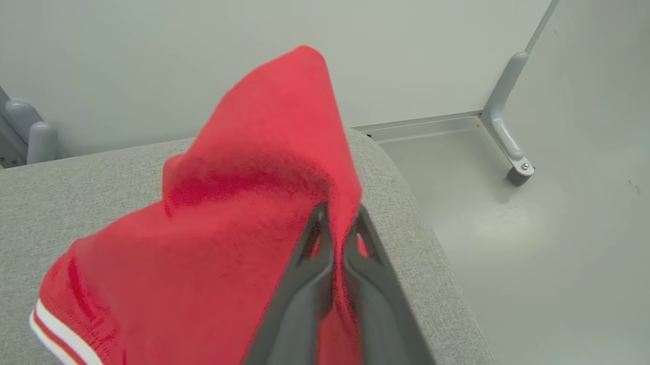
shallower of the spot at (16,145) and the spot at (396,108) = the spot at (16,145)
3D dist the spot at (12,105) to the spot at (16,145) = 8.2 cm
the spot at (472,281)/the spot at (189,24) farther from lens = the spot at (472,281)
